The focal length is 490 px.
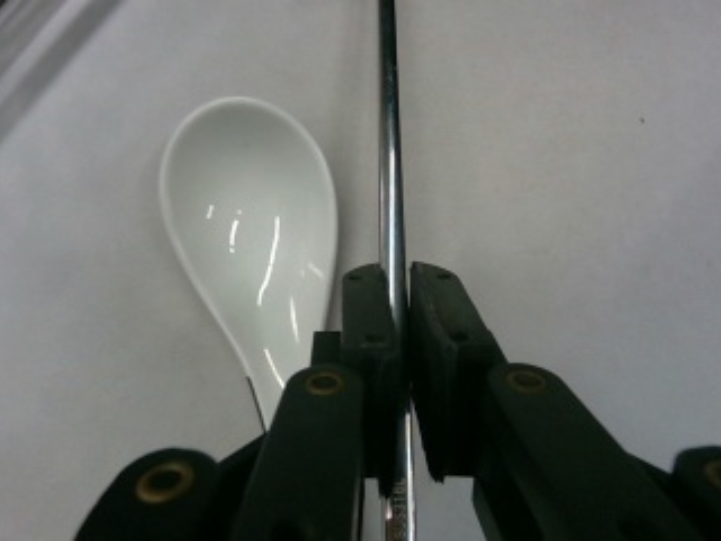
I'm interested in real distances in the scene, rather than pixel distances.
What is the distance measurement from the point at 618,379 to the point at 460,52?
4.02 inches

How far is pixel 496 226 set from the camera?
0.137 m

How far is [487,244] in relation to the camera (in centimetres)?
13.7

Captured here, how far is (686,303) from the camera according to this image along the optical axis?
0.135 meters

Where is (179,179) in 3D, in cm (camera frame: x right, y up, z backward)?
(-4.5, 2.3, -12.1)

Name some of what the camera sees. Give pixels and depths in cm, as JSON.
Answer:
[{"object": "white ceramic spoon", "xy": [251, 226], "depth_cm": 13.5}, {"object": "thin metal rod", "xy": [388, 136], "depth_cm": 13.8}]

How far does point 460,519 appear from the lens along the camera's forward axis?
127mm

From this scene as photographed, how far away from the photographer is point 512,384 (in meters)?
0.061

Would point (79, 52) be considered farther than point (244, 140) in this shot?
Yes

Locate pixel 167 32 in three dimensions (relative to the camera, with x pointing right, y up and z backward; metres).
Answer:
(-0.057, 0.070, -0.142)

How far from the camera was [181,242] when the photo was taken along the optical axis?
12.4cm

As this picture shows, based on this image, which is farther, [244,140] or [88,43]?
[88,43]

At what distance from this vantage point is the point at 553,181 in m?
0.138

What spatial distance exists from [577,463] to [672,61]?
0.142m

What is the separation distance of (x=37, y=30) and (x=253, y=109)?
8.1cm

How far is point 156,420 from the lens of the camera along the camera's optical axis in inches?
5.19

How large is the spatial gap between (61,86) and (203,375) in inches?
3.68
